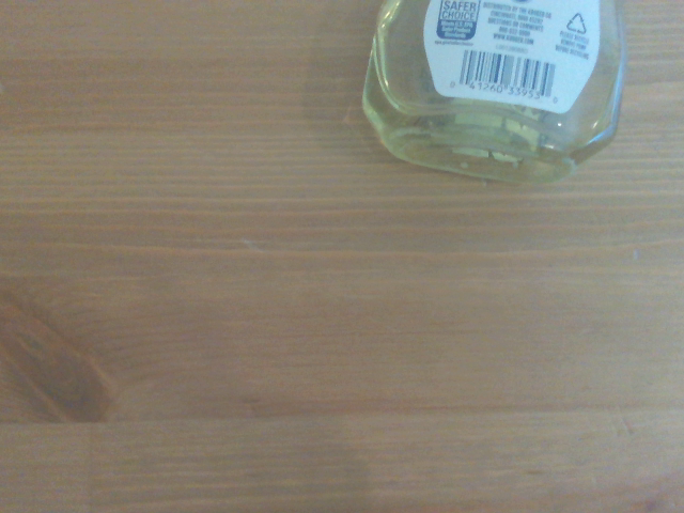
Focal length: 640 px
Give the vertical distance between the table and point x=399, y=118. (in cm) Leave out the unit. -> 2.8
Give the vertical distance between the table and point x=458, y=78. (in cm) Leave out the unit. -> 3.6
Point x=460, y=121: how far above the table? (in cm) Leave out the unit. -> 3.4
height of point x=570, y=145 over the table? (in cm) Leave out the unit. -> 3.2
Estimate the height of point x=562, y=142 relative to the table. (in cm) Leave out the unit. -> 3.3
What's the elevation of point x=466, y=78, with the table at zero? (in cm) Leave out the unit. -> 3.6
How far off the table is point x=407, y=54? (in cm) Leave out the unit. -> 3.0
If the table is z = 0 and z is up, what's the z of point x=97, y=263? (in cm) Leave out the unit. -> 0.0
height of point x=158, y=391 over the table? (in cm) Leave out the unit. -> 0.0
